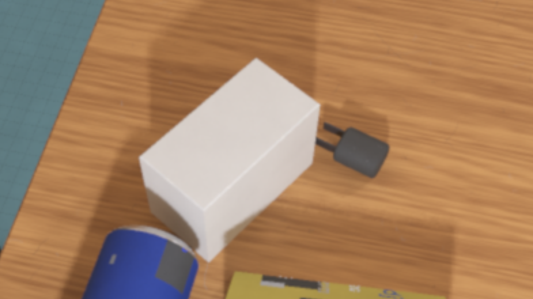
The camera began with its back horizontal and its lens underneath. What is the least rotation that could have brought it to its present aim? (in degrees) Approx. 32 deg
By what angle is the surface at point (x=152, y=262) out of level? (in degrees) Approx. 18 deg
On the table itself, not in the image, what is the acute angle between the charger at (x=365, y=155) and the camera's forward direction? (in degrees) Approx. 63 deg
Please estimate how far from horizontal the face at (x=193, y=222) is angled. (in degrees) Approx. 90 deg
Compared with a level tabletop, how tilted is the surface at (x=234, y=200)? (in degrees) Approx. 90 deg
